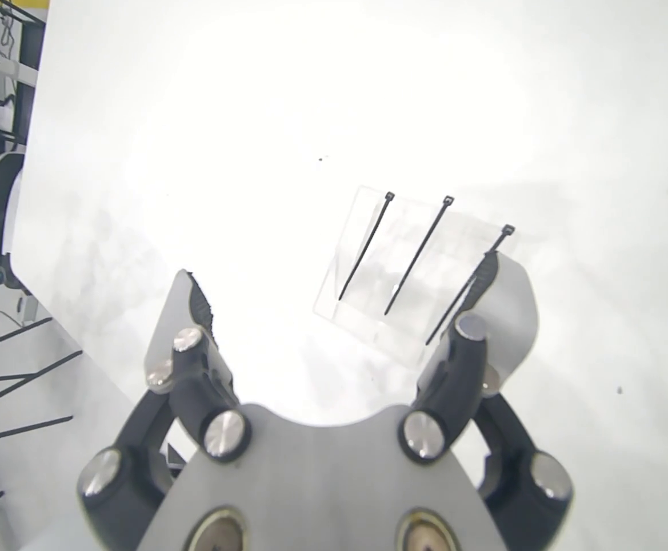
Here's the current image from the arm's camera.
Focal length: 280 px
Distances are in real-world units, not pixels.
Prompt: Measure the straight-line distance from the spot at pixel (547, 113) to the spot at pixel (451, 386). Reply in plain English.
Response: The distance from the spot at pixel (547, 113) to the spot at pixel (451, 386) is 17.7 cm.

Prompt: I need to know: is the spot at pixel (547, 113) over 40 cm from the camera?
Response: No

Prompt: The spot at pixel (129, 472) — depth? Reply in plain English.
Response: From the lens, the spot at pixel (129, 472) is about 6.5 cm away.

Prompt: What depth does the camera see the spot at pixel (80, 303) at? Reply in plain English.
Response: The spot at pixel (80, 303) has a depth from the camera of 38.1 cm.

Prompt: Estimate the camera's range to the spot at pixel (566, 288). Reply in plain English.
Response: From the viewpoint of this photo, the spot at pixel (566, 288) is 15.5 cm away.

